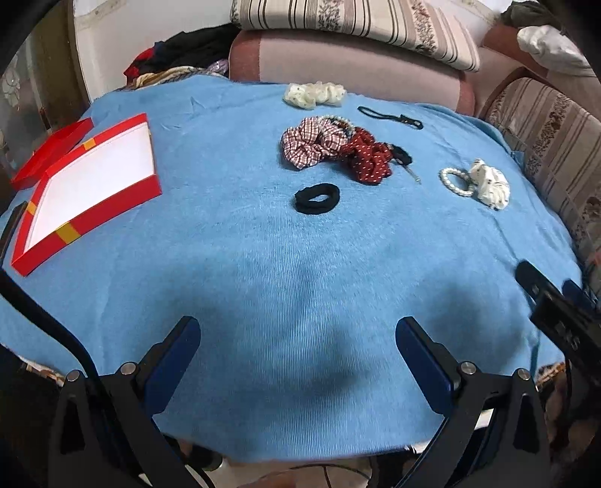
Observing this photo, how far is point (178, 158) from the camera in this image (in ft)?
0.876

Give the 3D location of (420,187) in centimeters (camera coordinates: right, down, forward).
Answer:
(16.3, -8.6, 27.1)

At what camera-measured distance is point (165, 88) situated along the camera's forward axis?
427 millimetres

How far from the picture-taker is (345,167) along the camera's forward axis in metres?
0.274

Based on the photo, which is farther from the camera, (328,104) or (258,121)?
(328,104)

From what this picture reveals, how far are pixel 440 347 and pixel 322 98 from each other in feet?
1.480

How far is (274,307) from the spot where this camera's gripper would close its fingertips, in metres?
0.042

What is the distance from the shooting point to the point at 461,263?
20.2 cm

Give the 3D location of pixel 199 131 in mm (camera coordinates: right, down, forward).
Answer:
(-159, -192, 311)

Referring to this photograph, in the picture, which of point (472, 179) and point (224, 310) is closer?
point (224, 310)

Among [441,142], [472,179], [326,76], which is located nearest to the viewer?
[472,179]

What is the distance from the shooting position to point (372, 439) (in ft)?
0.377

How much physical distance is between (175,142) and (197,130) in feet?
0.140

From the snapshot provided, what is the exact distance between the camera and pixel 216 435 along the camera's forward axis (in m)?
0.111

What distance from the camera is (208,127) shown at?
1.045ft

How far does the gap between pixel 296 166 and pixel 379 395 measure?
0.782 ft

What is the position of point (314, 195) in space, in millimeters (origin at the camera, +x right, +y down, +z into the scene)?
(17, -58, 237)

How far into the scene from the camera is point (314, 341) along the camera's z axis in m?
0.155

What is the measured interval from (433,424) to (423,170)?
1.063 ft

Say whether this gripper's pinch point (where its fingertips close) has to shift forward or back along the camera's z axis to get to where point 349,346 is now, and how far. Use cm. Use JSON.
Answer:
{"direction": "forward", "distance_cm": 2.4}

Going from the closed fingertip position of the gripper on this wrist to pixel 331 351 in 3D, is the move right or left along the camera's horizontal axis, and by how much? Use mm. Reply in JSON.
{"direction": "right", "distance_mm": 23}

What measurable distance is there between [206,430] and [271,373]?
6.6 centimetres

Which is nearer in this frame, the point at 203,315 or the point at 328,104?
the point at 203,315

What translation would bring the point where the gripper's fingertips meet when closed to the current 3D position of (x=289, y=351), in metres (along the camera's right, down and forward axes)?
(-0.006, 0.035, 0.020)

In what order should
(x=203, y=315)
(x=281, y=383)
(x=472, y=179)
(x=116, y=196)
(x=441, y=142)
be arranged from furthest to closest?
(x=441, y=142), (x=472, y=179), (x=116, y=196), (x=203, y=315), (x=281, y=383)

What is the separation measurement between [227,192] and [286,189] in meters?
0.064

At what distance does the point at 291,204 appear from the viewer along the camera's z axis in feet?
0.747
